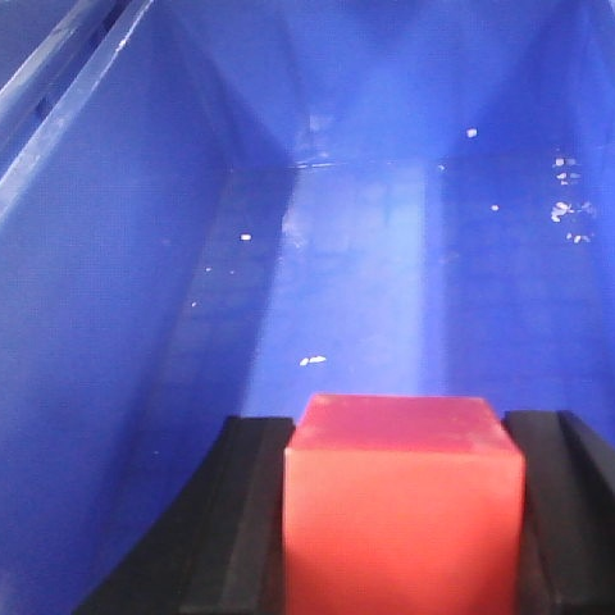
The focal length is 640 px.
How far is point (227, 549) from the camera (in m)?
0.078
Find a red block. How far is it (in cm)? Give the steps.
Position in the image: (404, 486)
Edges: (285, 504), (522, 504)
Apparent size = 522 - 285 = 237 px
Real size ≈ 3.3 cm
Distance = focal length × real size / apparent size = 640 × 3.3 / 237 = 8.9 cm
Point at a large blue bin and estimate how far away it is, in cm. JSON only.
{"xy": [276, 201], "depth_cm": 55.9}
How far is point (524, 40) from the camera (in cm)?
49.6
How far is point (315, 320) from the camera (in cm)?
46.3
